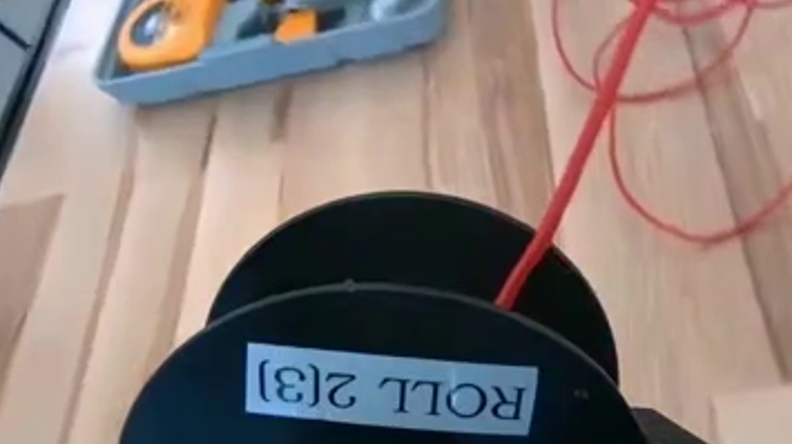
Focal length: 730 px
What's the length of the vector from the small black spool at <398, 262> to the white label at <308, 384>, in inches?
About 1.0 in.
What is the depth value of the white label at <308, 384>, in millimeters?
85 mm.
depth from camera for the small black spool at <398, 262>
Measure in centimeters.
10.3 cm or so.
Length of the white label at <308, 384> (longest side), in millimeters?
I'd put the white label at <308, 384> at 34 mm.
